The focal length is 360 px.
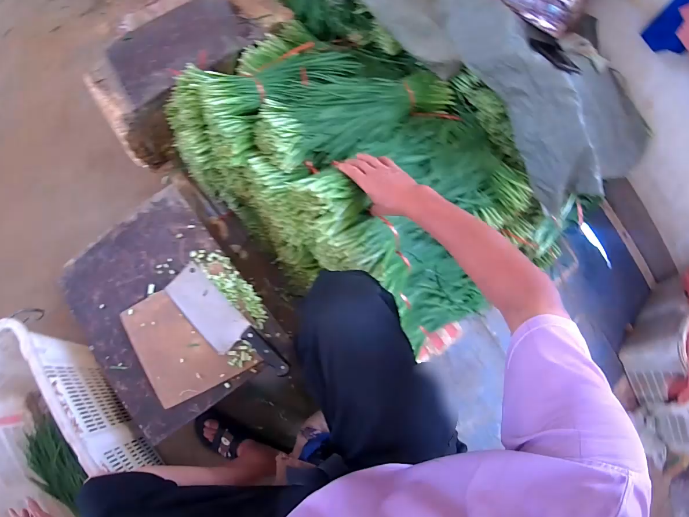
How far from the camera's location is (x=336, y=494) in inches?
15.50

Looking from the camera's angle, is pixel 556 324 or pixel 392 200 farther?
pixel 392 200

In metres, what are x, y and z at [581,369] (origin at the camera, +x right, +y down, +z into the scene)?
(0.220, 0.103, 0.261)

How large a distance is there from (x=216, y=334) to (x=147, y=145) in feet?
2.088

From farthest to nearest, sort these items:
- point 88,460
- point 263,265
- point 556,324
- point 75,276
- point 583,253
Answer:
point 583,253 → point 263,265 → point 75,276 → point 88,460 → point 556,324

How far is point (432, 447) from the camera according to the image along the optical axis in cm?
48.4

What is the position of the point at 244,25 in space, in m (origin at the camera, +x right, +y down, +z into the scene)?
(-0.272, -0.673, 0.838)

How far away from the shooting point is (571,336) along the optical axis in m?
0.309

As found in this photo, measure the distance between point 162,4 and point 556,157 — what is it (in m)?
1.627

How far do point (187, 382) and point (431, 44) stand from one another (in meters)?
0.905

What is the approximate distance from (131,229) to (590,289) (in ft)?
4.624

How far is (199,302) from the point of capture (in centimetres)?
63.8

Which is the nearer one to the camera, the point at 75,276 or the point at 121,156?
the point at 75,276

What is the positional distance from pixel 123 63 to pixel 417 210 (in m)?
0.941

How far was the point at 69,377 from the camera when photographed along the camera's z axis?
61.0 centimetres

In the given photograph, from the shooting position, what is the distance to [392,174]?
608 millimetres

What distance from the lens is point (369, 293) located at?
0.485 metres

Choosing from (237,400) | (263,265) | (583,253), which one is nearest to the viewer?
(237,400)

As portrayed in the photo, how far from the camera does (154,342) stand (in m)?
0.613

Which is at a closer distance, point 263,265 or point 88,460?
point 88,460

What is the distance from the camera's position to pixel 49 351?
0.588 meters

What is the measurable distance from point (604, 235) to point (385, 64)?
1.032 metres

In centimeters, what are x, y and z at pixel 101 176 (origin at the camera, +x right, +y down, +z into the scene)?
(-83.9, -27.9, 100.5)
